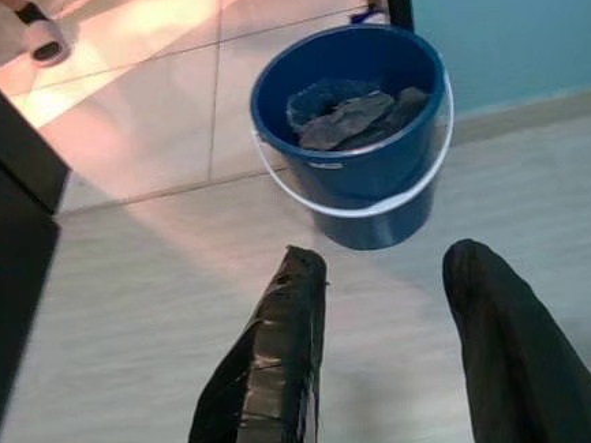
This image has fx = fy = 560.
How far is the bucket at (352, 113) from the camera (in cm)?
91.8
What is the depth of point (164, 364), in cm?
93.0
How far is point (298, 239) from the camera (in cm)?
102.2
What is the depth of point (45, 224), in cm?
113.0
